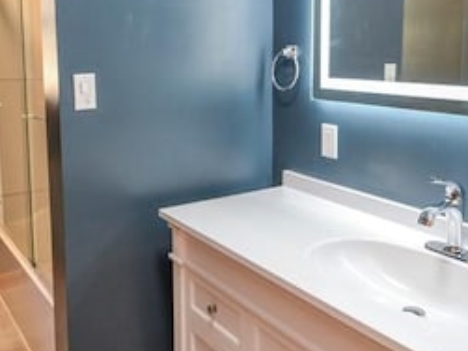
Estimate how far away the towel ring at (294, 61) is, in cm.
202.0
